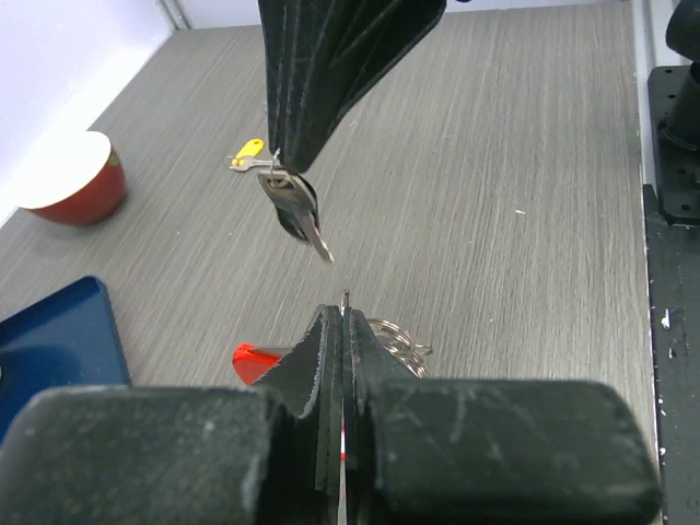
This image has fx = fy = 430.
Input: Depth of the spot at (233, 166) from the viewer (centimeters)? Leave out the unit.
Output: 49.5
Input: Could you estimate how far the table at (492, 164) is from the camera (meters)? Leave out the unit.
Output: 0.415
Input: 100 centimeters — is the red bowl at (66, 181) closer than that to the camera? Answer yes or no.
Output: Yes
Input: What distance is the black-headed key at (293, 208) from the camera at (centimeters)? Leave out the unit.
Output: 16.9
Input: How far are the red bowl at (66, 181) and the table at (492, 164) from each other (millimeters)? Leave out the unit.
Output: 472
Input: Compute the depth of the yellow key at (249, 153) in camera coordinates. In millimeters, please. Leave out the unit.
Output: 502
